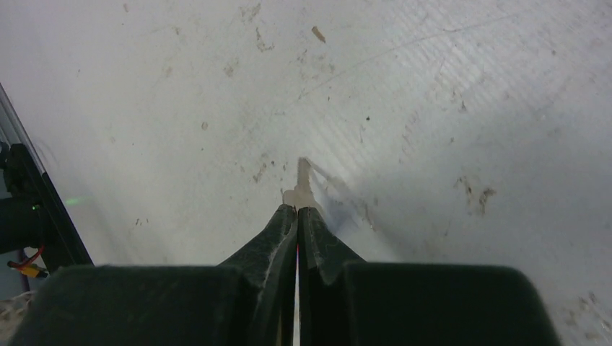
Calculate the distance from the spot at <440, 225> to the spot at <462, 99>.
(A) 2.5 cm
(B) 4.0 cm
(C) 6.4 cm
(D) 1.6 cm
C
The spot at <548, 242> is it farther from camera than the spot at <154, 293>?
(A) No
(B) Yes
B
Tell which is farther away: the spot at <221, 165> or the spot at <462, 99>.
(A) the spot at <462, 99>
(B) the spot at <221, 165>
B
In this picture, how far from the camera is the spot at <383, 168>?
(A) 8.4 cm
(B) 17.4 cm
B
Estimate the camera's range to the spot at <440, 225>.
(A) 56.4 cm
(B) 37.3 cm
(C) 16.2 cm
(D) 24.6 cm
C
